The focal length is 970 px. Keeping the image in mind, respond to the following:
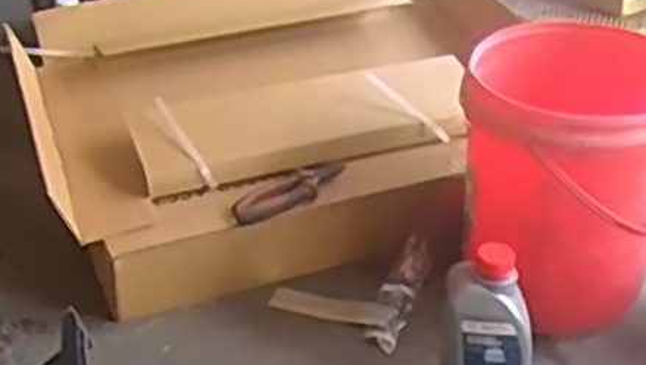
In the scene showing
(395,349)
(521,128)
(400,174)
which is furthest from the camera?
(400,174)

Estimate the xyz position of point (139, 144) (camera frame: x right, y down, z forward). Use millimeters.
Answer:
(-234, -48, 1221)

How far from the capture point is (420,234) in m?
1.322

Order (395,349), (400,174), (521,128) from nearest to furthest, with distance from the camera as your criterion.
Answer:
(521,128) → (395,349) → (400,174)

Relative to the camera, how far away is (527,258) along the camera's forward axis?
113.6 cm

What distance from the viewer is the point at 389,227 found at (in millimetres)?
1312

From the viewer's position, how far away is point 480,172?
1.165m

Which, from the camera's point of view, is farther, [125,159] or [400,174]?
[400,174]

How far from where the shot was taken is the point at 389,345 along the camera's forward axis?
47.98 inches

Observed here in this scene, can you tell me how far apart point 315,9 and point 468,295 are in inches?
25.57

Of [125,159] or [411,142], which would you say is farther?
[411,142]

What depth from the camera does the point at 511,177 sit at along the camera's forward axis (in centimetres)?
110.3

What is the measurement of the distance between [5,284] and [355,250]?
0.454 meters

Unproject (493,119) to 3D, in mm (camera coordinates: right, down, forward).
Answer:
(198, -73, 1132)

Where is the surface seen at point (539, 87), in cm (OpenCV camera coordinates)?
(27.7, -12.2, 124.8)

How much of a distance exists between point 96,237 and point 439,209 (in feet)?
1.511

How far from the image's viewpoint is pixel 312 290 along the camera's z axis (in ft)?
4.233

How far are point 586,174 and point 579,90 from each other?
0.167m

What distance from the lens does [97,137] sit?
1.266 m

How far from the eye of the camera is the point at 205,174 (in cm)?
124.3

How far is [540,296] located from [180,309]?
45.1 cm

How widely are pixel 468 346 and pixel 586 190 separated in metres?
0.222

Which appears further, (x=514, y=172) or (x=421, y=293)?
(x=421, y=293)
